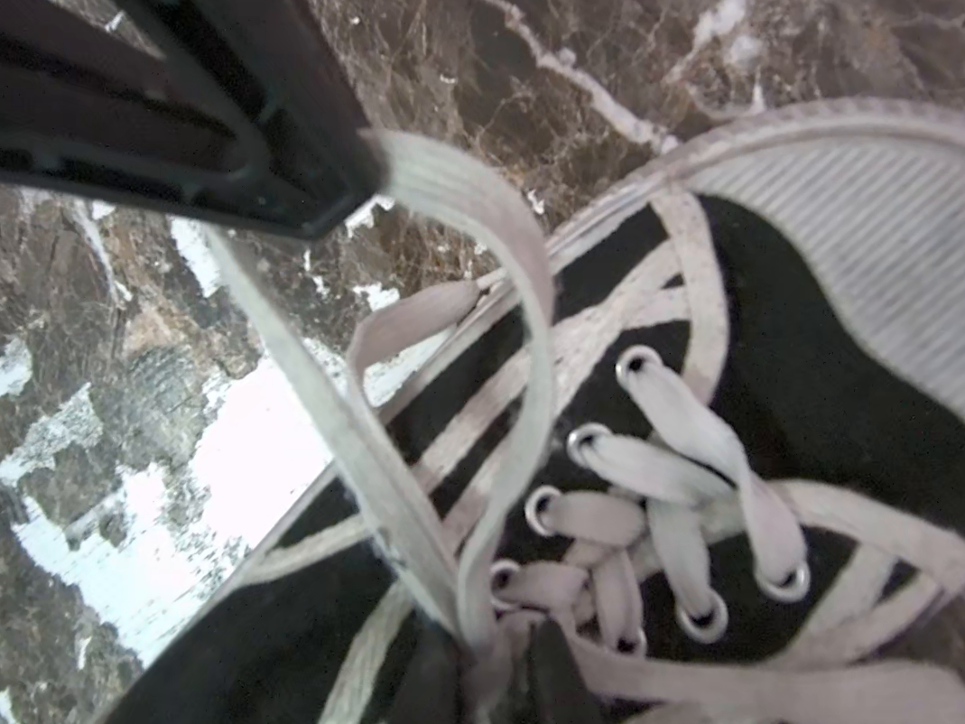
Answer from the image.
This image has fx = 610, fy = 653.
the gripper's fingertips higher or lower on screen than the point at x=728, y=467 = lower
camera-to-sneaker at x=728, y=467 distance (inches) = 4
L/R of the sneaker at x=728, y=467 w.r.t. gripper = right
